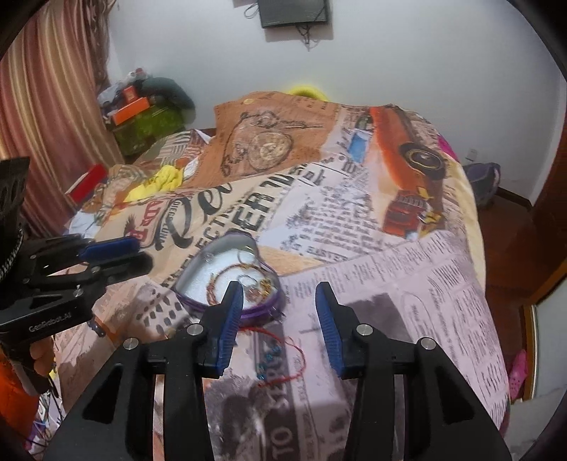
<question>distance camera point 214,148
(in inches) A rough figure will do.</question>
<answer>about 25 inches</answer>
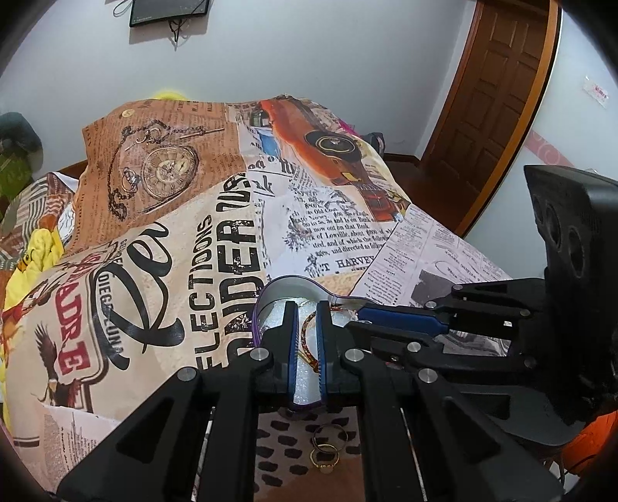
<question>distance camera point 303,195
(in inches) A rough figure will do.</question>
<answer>about 12 inches</answer>
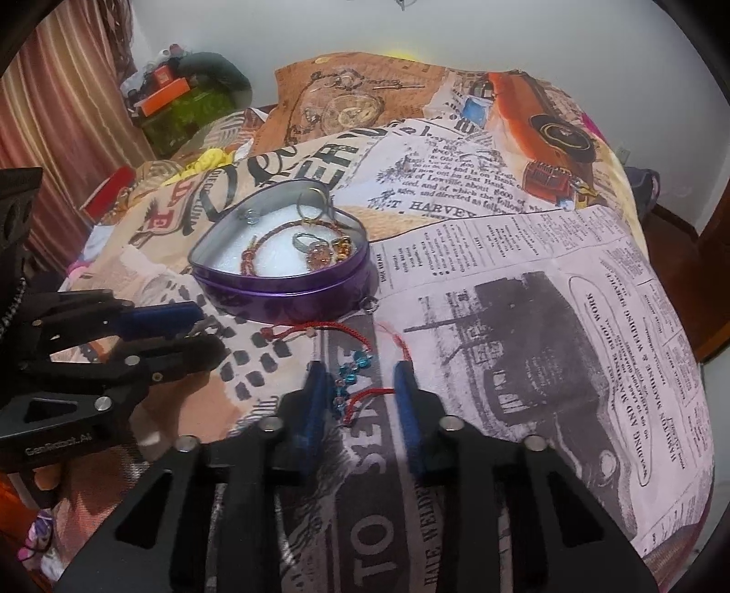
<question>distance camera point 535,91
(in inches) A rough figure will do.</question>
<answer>about 16 inches</answer>
